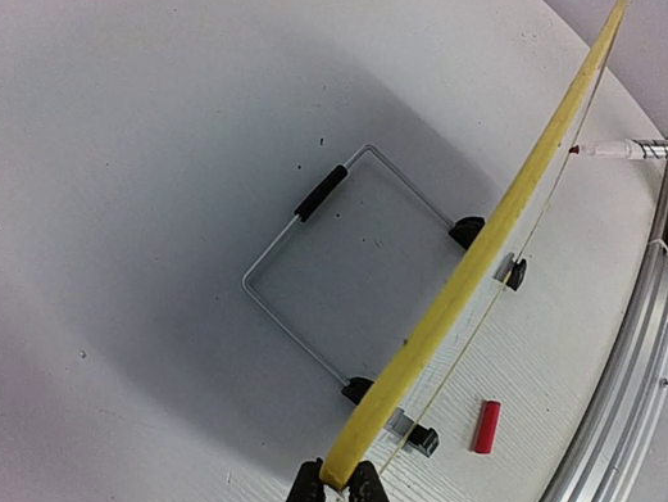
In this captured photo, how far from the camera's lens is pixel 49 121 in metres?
0.27

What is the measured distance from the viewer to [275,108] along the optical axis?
33.4cm

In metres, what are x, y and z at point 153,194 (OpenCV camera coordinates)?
(-0.124, -0.039, 0.281)

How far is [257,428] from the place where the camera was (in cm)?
25.3

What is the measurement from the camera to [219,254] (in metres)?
0.28

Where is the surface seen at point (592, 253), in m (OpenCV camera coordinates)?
(0.272, 0.002, 0.404)

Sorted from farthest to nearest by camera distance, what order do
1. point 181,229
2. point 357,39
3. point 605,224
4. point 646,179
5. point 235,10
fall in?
point 646,179, point 605,224, point 357,39, point 235,10, point 181,229

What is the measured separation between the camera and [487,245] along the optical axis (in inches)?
3.48

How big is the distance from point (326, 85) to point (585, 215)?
0.30m

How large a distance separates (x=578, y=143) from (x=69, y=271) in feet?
1.75

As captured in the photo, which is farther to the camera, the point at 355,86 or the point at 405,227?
the point at 355,86

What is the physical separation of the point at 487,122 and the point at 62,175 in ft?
1.26

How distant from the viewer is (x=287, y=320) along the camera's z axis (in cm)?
28.2

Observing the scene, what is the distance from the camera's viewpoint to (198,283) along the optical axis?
0.890 ft

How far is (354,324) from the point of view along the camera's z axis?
0.30 meters

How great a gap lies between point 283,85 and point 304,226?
0.13 meters

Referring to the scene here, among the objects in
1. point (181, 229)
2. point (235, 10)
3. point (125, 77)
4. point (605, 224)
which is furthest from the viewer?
point (605, 224)

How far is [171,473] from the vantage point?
227mm

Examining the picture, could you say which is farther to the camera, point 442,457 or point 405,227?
point 405,227

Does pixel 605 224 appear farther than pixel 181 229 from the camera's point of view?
Yes

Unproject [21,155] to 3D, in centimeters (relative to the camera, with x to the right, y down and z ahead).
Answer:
(-22.7, -6.9, 25.6)

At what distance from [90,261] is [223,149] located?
124 mm

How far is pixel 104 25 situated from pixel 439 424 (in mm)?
425
